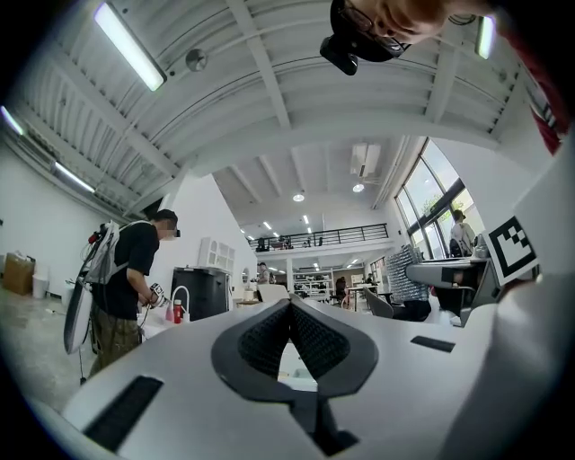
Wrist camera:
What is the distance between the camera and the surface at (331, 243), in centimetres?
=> ~579.2 cm
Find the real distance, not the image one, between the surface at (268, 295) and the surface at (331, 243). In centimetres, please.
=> ~501.4 cm
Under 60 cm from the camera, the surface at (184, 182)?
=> no
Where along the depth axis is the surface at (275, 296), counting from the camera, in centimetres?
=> ~133.1 cm
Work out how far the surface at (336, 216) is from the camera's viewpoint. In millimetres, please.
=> ~5865 mm
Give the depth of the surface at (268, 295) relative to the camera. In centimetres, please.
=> ~126.0 cm
